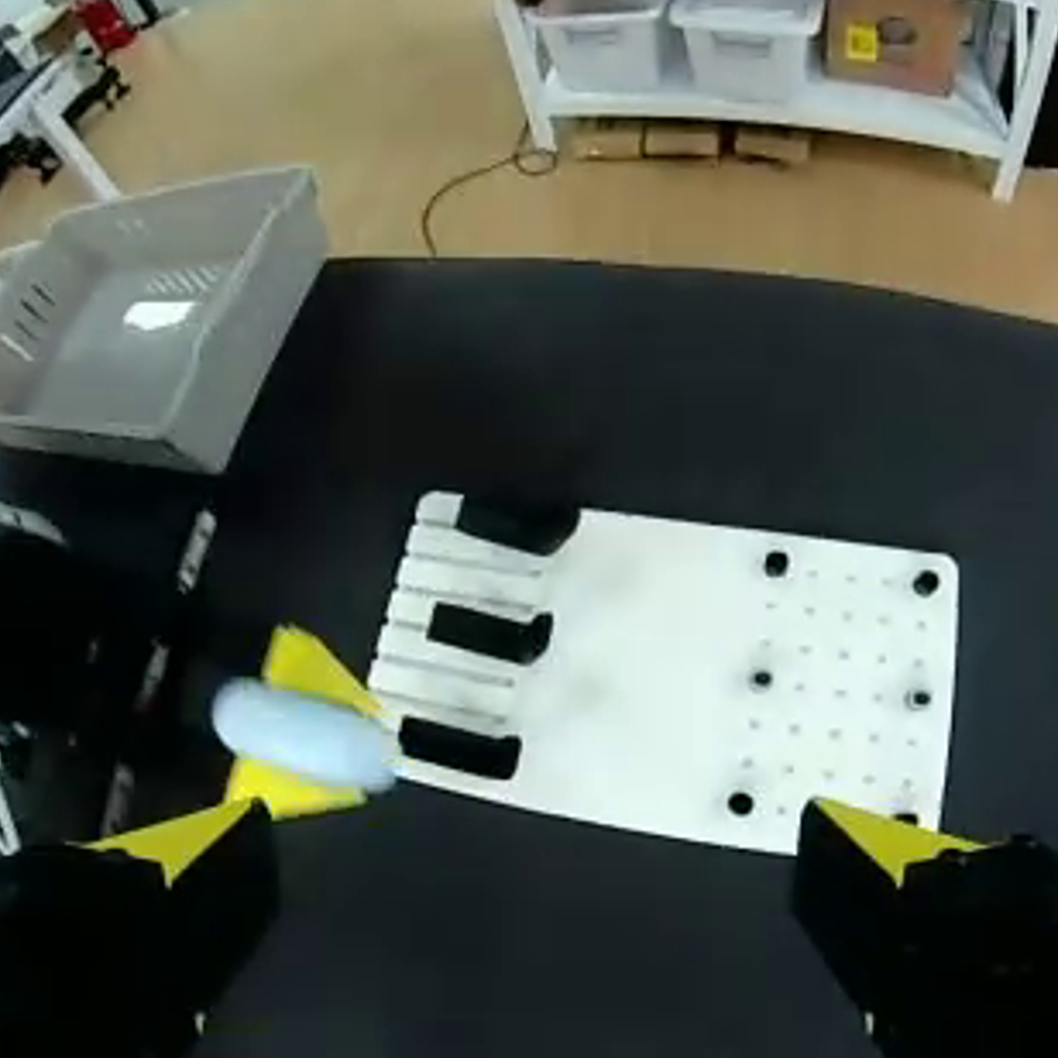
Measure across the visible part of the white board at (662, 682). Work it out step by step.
Physical span: about 15.5 cm
Opposite edges: (643, 831), (683, 525)
Apparent span = sqrt((683 - 643)^2 + (831 - 525)^2) = 309 px
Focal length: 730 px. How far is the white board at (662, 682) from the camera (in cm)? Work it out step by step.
Depth = focal length * physical span / apparent span = 730 * 15.5 / 309 = 36.6 cm
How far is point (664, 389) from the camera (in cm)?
41.6
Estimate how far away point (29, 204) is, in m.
2.435
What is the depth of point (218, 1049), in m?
0.312
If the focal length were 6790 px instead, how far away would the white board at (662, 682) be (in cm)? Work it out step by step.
Depth = focal length * physical span / apparent span = 6790 * 15.5 / 309 = 340.6 cm
